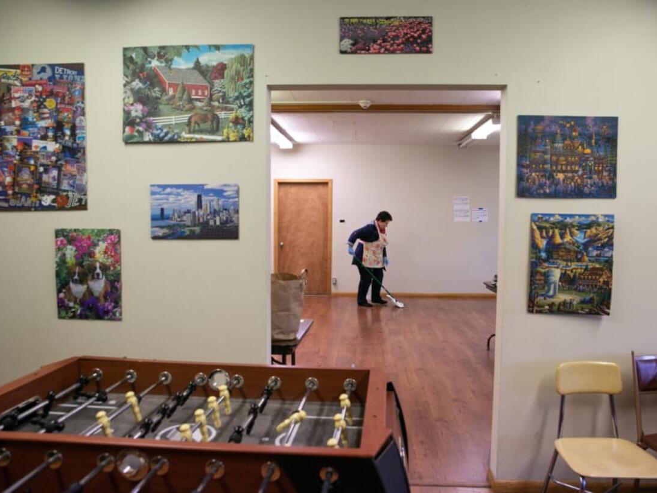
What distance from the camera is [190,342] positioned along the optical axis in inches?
89.2

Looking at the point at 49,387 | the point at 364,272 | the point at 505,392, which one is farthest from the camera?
the point at 364,272

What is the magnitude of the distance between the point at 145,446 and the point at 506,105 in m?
2.14

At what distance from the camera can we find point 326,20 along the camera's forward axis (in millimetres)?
2139

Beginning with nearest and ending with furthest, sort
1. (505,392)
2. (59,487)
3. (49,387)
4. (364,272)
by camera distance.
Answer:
(59,487)
(49,387)
(505,392)
(364,272)

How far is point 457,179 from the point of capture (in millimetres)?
7106

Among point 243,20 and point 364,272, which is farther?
point 364,272

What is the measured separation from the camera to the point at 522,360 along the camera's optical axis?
215cm

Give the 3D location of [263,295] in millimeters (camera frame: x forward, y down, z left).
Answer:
(2223, 269, 352)

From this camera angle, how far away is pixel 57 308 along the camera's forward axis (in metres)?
2.33

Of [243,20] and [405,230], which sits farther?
[405,230]

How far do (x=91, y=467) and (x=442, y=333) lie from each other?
4611mm

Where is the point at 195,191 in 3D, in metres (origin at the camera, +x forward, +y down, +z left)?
(2.22, -0.30, 0.72)

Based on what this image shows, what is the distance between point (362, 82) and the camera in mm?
2139

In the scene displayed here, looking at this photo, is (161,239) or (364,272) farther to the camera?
(364,272)

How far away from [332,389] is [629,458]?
4.75 ft

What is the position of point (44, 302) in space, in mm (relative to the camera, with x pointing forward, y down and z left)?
(2339, 311, 1583)

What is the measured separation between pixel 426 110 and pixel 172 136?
11.3 feet

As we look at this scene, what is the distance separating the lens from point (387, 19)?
2119mm

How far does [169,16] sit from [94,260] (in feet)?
4.50

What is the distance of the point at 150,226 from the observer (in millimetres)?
2261

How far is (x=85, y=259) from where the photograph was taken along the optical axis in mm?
2287

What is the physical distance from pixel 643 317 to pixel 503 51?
1591 mm
